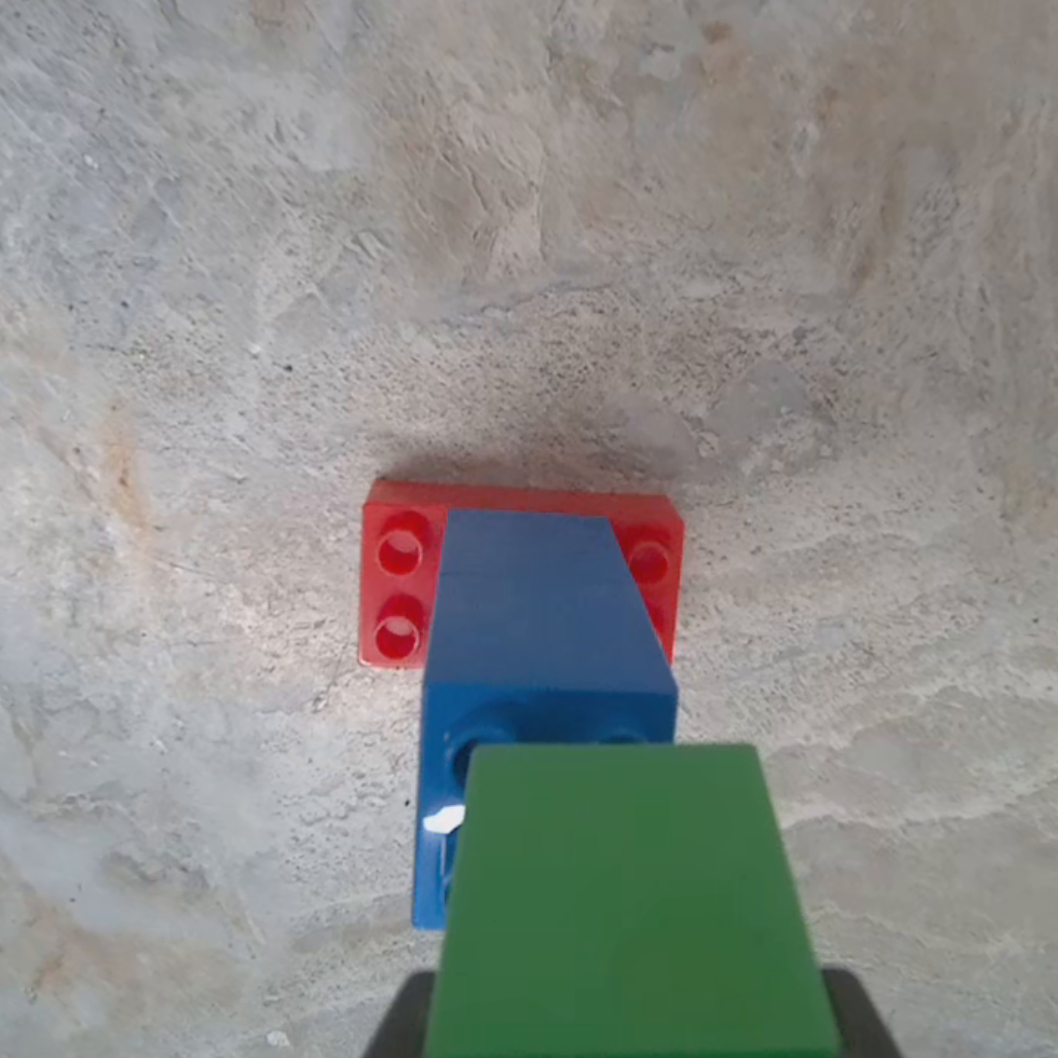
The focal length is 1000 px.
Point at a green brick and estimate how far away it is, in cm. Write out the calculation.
Position in the image: (634, 1027)
Endpoints: (430, 1013), (832, 1013)
Size in the image = 832 - 430 = 402 px
Physical size ~ 3.1 cm
Distance from the camera = focal length * physical size / size in the image = 1000 * 3.1 / 402 = 7.7 cm
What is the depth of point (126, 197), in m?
0.19
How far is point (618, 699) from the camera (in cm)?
13.4
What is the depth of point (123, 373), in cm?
19.8
